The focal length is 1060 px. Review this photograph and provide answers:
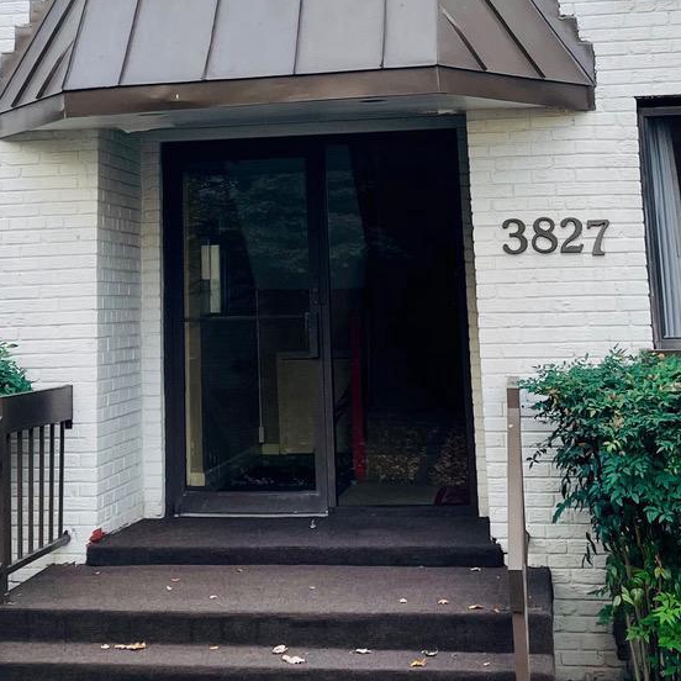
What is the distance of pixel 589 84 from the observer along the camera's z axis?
5.92m

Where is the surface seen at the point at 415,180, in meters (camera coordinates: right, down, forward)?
(0.49, -1.06, 6.95)

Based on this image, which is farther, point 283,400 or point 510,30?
point 283,400

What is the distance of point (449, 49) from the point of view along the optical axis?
522 cm

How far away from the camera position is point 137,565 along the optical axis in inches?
240

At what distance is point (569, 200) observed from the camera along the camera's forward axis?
5.99 metres

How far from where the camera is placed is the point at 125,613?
5271mm

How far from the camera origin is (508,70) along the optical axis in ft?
17.9

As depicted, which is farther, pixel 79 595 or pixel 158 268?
pixel 158 268

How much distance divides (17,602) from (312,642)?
151 cm

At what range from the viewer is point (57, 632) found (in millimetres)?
5300

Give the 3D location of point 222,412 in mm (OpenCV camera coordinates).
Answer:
(-779, 465, 7011)

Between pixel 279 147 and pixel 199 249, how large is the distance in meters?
0.87

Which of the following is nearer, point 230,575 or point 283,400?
point 230,575

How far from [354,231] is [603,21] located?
80.3 inches

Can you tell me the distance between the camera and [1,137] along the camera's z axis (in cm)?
620

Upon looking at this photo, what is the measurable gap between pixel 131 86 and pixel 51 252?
1336mm

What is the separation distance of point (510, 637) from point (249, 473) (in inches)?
93.8

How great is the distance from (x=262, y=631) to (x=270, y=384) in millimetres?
2093

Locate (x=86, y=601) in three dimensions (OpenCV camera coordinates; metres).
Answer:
(-1.28, 1.30, 5.44)

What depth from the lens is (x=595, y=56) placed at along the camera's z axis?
19.7 ft
